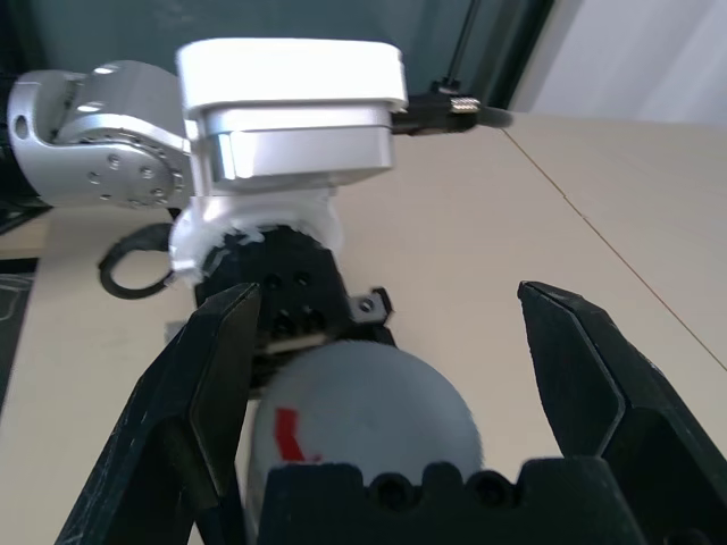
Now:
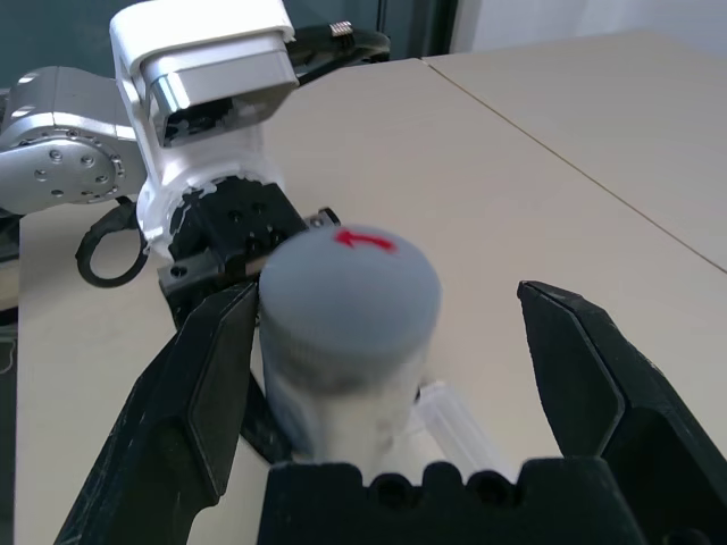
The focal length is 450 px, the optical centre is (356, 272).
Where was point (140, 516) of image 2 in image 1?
on the gripper
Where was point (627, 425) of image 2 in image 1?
on the gripper
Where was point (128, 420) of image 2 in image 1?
on the gripper
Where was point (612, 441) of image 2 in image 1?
on the gripper
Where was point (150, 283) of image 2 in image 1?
[168, 297]
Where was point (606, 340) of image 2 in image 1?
on the gripper
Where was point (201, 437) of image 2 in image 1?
on the gripper
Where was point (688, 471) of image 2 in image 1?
on the gripper
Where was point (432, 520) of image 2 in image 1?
on the gripper
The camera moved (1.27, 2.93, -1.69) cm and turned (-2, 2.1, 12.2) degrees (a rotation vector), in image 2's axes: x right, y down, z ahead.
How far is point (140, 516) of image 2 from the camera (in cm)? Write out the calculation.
Match in image 1: it moves with the camera, so can't triangulate
Depth ≈ 6.8 cm
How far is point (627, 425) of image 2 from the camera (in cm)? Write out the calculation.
Match in image 1: it moves with the camera, so can't triangulate
Depth ≈ 7.5 cm
